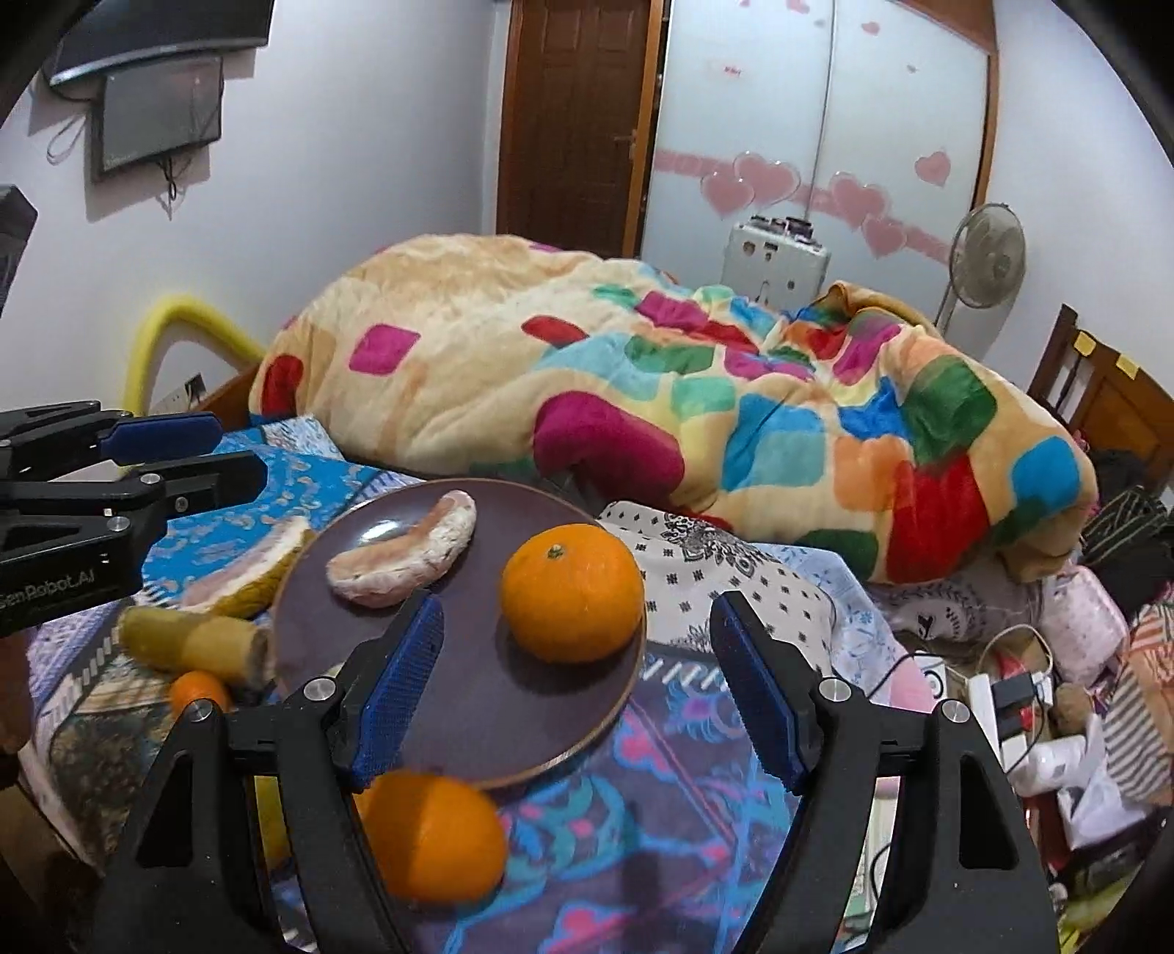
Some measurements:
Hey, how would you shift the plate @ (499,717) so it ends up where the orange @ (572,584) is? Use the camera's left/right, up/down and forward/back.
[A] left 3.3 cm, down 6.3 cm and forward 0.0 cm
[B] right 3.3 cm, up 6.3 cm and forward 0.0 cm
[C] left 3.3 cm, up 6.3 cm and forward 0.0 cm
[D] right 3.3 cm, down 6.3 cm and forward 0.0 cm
B
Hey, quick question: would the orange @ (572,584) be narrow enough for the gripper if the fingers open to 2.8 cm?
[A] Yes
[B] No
B
